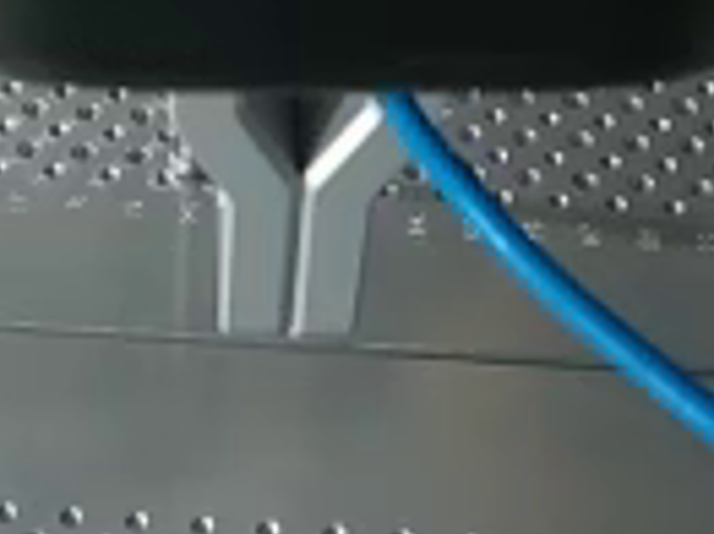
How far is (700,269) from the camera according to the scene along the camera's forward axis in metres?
0.583

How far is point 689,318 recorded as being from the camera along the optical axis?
0.569 m

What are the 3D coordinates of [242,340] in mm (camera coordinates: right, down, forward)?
(-37, 24, 541)

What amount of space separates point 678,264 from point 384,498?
14.3cm

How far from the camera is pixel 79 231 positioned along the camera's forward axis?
0.564 metres

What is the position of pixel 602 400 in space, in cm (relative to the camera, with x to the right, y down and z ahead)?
(7.8, 4.3, 54.4)

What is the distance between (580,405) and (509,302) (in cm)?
4.5

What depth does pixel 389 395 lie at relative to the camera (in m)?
0.536

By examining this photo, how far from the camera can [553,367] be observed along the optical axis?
1.804 feet

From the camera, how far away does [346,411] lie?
53.0 cm

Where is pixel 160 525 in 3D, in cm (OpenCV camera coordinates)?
(-5.9, 7.8, 49.6)

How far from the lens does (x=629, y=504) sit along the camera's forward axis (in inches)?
20.52

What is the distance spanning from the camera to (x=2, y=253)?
0.555 metres

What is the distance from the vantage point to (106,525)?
0.494 meters
